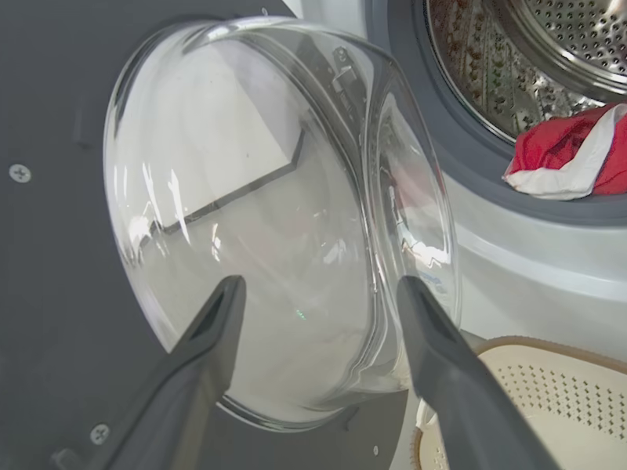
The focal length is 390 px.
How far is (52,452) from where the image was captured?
131 mm

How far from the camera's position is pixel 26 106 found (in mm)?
157

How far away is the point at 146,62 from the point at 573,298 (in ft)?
1.508

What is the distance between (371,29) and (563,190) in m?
0.244

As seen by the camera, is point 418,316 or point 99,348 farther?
point 99,348

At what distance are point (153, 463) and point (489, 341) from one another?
0.525 m

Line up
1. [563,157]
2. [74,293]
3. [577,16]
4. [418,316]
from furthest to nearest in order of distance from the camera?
[577,16]
[563,157]
[74,293]
[418,316]

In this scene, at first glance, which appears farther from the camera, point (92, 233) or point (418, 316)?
point (92, 233)

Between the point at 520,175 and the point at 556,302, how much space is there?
0.520ft

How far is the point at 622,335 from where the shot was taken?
1.312 feet

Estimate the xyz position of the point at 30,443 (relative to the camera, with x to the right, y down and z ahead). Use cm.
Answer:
(-10.1, 7.4, 12.8)

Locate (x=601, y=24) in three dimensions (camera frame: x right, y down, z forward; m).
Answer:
(0.422, -0.309, 0.570)

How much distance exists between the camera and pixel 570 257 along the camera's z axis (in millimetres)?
405

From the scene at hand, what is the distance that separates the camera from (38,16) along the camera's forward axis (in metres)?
0.168

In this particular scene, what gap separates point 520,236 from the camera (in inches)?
17.29

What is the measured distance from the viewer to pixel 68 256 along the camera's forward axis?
0.155m

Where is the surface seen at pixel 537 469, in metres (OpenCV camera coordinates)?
(0.033, 0.034, 0.054)

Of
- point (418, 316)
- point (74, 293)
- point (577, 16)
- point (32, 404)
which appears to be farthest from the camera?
point (577, 16)

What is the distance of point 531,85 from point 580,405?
0.494m

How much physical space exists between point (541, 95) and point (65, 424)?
0.746m

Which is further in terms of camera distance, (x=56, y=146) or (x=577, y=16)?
(x=577, y=16)

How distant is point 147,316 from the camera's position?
6.80 inches

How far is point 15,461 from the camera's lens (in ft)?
0.401
